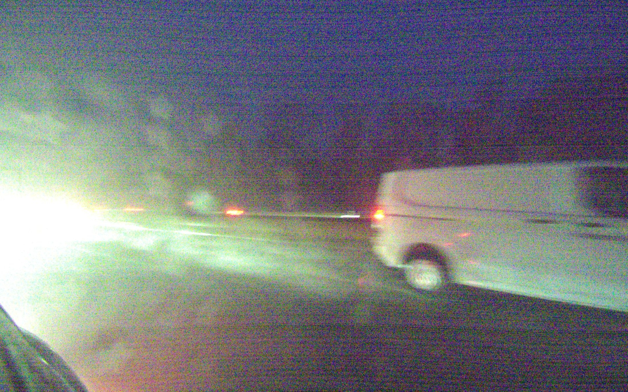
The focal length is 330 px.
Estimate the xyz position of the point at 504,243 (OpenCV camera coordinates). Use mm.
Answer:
(2541, 615, 4241)

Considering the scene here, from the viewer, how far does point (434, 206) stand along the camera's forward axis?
4858 mm

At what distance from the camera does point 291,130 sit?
79.1 inches

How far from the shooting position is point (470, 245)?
4.49 metres

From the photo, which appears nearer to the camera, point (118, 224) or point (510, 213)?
point (510, 213)

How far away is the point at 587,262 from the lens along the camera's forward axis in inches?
154

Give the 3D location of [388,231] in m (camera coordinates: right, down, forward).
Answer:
(1.27, 0.57, 5.27)

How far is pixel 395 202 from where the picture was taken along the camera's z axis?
17.4 feet

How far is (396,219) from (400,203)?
27cm

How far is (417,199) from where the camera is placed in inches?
197

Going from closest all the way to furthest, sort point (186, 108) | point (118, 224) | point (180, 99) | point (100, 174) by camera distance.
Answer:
point (180, 99)
point (186, 108)
point (100, 174)
point (118, 224)

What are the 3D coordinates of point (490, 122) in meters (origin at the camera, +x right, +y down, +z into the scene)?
(26.14, -10.09, 47.07)

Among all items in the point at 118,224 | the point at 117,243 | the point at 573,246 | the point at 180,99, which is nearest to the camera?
the point at 180,99

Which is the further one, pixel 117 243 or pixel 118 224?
pixel 118 224

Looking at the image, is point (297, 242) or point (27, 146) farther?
point (297, 242)

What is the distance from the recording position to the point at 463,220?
4.58 meters

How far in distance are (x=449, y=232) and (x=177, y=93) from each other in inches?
166

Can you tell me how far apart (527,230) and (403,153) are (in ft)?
6.54

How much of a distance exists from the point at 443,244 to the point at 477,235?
1.57 ft

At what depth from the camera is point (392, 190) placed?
539cm

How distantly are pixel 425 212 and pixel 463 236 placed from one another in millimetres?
628

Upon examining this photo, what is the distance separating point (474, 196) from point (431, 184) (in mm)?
635

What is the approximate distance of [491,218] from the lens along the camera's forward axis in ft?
14.4
